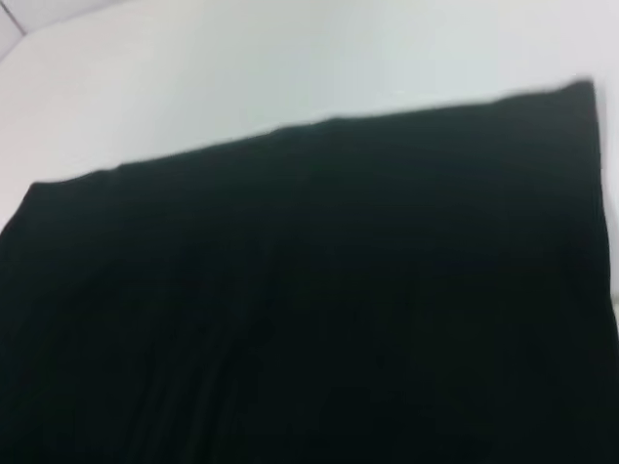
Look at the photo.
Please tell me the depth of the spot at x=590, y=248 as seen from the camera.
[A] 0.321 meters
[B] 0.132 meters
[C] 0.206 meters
[A] 0.321 meters
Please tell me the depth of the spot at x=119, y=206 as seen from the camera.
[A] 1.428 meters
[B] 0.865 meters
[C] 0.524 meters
[C] 0.524 meters
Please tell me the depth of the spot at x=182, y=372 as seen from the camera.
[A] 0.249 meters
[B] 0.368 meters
[B] 0.368 meters
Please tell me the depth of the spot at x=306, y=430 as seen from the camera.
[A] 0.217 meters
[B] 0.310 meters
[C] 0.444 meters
[B] 0.310 meters
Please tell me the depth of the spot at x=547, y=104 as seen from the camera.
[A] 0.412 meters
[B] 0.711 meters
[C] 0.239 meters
[A] 0.412 meters
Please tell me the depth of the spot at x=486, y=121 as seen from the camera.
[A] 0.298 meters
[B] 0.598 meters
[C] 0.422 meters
[C] 0.422 meters
